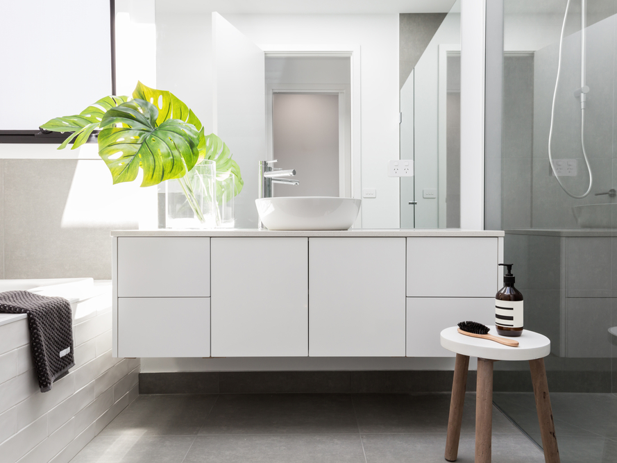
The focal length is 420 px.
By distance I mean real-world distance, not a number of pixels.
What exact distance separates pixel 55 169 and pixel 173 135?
3.00 feet

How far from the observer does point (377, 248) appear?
151 cm

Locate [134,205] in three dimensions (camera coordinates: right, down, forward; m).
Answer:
(-0.84, -0.13, 2.02)

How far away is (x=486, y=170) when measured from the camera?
179 centimetres

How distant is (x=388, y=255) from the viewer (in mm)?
1511

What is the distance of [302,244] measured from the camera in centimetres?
151

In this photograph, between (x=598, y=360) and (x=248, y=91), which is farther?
(x=248, y=91)

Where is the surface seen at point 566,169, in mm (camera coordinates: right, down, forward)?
(821, -199, 1309)

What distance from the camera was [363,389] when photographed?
203 centimetres

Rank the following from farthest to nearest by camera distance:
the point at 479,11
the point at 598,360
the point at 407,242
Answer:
the point at 479,11 > the point at 407,242 > the point at 598,360

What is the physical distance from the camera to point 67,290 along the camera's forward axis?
1.54 m

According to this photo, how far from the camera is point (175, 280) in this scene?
4.99 ft

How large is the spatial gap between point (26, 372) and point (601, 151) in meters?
1.75

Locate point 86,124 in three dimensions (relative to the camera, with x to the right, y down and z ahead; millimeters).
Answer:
(-874, -420, 1650)

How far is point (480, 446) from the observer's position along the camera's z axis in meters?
1.18

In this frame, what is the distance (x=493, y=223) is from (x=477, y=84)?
0.62 m

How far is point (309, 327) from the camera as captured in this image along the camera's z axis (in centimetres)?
151

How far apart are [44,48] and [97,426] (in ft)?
5.98

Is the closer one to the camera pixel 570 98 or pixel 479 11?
pixel 570 98

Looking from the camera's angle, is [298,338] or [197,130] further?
[197,130]

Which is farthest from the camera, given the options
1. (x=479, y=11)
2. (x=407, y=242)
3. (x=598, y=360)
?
(x=479, y=11)

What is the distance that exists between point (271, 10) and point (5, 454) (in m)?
1.95

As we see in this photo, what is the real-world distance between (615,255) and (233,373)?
5.37 feet
